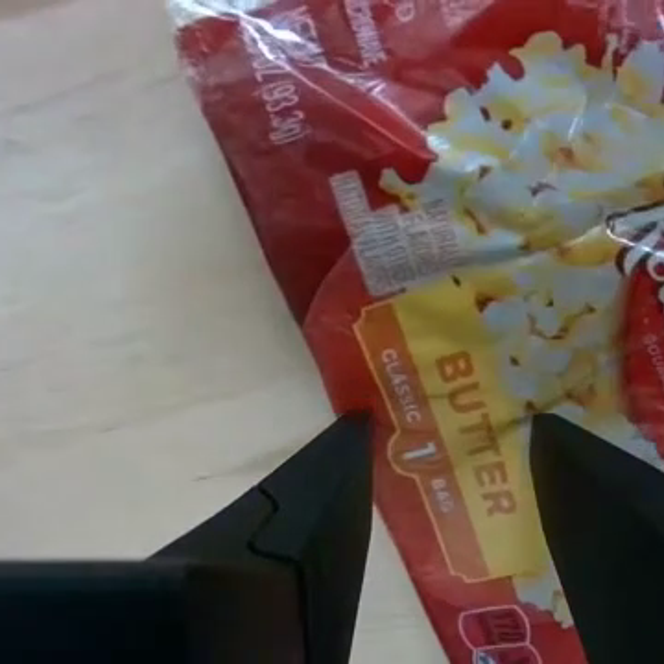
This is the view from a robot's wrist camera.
[request] Would shoving the yellow label strip seen at [450, 399] rightward bring it closer to the middle of the picture?
[reply] No.
[request] After a quarter turn to the left, which edge would the yellow label strip seen at [450, 399] be closer to, the top or bottom?
[reply] Top.
